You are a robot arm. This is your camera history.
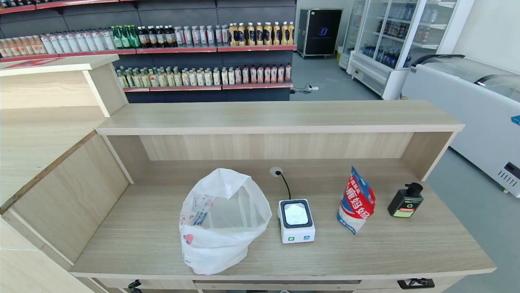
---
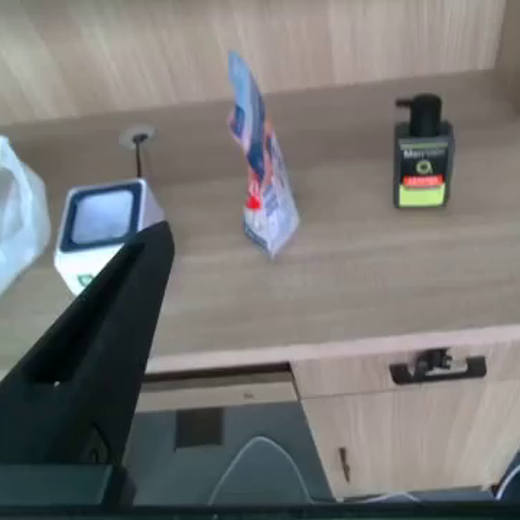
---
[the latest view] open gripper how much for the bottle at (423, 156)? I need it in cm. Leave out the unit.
6.4
